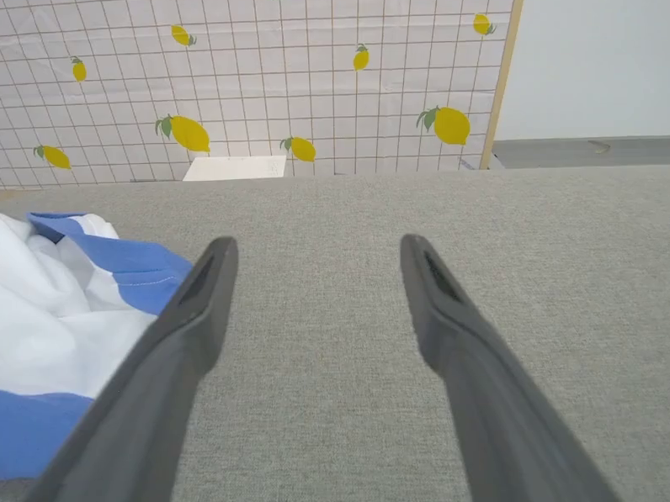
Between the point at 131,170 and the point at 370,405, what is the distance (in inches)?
37.73

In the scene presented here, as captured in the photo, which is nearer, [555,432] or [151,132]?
[555,432]

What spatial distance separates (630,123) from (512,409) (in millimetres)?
1391

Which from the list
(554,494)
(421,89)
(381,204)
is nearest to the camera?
(554,494)

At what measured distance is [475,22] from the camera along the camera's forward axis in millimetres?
802

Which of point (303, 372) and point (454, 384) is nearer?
point (454, 384)

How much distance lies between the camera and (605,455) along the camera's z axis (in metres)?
0.222

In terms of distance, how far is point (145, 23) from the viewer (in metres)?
0.767

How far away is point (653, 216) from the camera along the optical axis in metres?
0.386

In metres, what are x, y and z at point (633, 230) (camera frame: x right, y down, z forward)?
(0.254, -0.018, 0.365)

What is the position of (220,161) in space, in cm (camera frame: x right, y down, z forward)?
(-27.3, -21.7, 95.8)

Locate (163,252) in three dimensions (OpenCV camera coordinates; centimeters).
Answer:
(-9.9, 0.1, 23.3)

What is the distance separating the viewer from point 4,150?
933 mm

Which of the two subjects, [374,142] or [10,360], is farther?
[374,142]

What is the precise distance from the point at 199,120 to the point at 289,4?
1.056 ft

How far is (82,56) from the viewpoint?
800 mm

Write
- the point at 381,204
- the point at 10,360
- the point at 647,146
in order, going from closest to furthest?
the point at 10,360 < the point at 381,204 < the point at 647,146

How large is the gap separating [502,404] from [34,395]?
0.221 m

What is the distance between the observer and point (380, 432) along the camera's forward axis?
0.230 m

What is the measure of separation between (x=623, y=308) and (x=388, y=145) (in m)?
0.735

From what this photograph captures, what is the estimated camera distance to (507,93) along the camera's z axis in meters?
1.085

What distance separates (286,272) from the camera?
12.79 inches

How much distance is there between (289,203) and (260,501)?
0.266m
